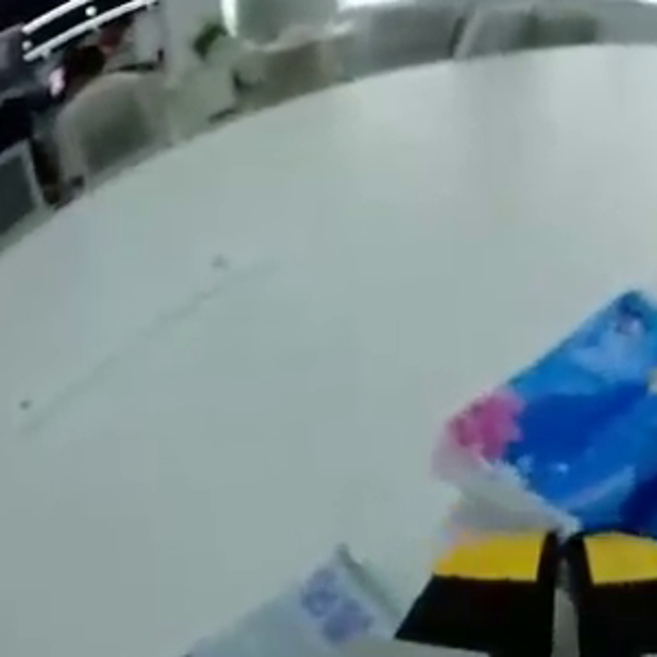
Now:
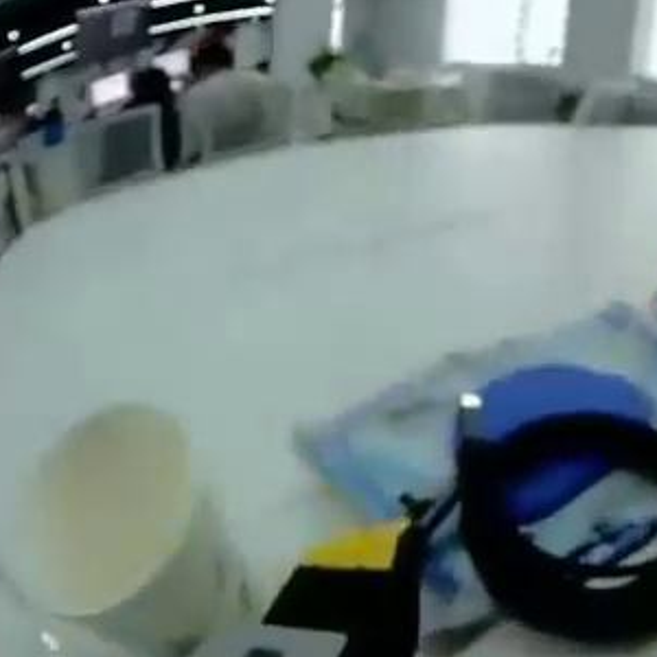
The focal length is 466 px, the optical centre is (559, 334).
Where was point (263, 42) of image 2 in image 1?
[158, 29]
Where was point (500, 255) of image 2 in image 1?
[232, 369]
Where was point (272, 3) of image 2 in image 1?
out of view
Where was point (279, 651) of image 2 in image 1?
on the gripper
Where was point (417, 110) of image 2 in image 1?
[312, 66]
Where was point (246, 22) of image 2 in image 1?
[142, 12]
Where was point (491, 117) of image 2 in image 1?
[385, 60]
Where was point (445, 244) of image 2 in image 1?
[174, 355]
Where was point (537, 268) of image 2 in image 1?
[274, 395]
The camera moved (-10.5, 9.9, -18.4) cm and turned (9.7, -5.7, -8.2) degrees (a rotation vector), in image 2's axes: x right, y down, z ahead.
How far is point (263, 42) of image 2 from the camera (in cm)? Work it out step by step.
Same point in image 1: (158, 29)
Lens distortion: too large to triangulate
Depth by eye ≈ 378.2 cm
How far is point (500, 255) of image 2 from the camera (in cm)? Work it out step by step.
Same point in image 1: (232, 369)
Lens distortion: too large to triangulate
Depth by eye ≈ 39.9 cm
